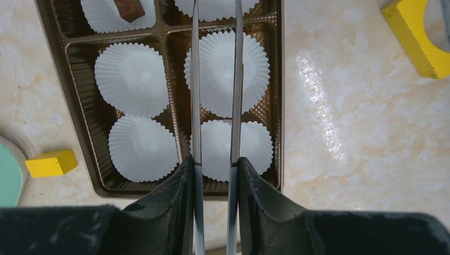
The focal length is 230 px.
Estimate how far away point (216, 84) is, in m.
0.242
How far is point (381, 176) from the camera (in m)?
0.252
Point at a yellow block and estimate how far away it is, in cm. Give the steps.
Pixel: (52, 164)
Edge pixels: (50, 152), (53, 176)
Size in pixels = √((53 - 50)² + (176 - 152)²) = 24 px
Actual size ≈ 3.0 cm
Depth = focal length · actual size / size in pixels = 230 · 3.0 / 24 = 28.8 cm
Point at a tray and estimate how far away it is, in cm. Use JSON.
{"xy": [77, 43], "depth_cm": 20.8}
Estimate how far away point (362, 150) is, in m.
0.246
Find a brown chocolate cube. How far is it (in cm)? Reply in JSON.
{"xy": [131, 11], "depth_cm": 22.0}
